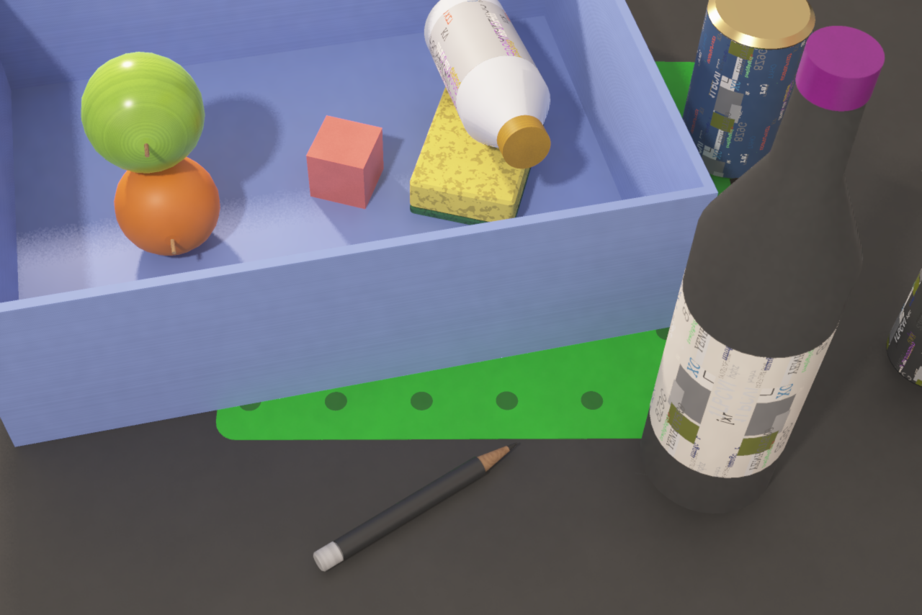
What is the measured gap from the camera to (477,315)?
2.381 ft

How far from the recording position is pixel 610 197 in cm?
84.3

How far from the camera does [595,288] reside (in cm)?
73.2

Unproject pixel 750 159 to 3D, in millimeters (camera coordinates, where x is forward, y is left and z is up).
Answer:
(841, -191, 98)

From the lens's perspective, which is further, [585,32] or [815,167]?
[585,32]

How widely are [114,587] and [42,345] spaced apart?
133 millimetres

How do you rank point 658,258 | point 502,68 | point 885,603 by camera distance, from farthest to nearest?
point 502,68 → point 658,258 → point 885,603

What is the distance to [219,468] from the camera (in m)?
0.716

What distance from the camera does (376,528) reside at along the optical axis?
68.3 cm

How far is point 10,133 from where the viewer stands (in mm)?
856

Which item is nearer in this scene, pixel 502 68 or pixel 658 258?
pixel 658 258

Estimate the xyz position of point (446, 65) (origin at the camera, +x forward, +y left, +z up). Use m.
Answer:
(0.813, 0.009, 0.154)

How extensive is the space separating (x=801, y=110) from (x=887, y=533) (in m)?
0.300

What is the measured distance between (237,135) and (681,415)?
0.385 metres

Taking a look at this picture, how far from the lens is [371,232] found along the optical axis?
2.689ft

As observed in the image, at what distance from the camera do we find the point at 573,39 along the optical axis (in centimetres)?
88.8

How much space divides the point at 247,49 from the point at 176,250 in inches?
7.90
